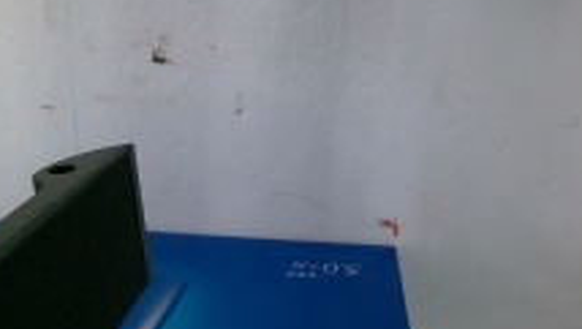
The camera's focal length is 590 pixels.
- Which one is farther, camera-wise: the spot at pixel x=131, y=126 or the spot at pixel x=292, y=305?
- The spot at pixel x=131, y=126, by depth.
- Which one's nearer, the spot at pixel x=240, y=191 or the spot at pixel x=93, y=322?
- The spot at pixel x=93, y=322 is the nearer one.
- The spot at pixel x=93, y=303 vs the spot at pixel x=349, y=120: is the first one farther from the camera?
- no
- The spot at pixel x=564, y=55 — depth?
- It's 26.1 cm away.
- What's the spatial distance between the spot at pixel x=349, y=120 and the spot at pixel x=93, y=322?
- Straight line: 20.3 cm.
